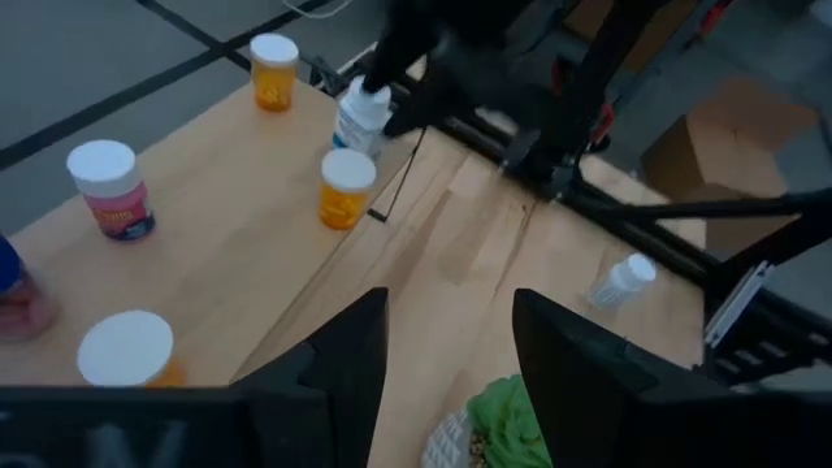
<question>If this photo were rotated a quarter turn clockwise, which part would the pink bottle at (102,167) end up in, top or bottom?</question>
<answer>top</answer>
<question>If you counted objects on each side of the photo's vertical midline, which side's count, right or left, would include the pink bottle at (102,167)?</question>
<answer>left</answer>
